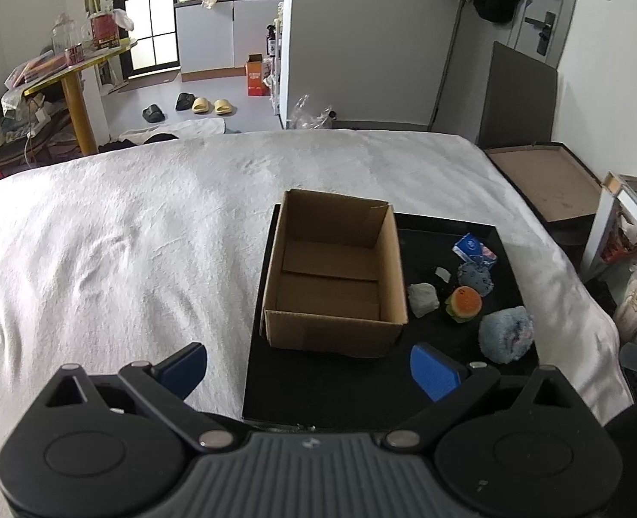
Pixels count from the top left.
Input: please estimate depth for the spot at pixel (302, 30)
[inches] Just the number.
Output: 47.3
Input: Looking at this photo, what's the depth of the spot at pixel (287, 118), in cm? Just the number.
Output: 154.3
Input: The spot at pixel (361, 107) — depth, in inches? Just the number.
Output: 61.6
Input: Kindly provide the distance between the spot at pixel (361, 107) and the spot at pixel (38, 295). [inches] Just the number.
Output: 64.0
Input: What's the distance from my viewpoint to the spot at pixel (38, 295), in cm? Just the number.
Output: 37.4
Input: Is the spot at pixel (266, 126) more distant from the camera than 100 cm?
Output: yep
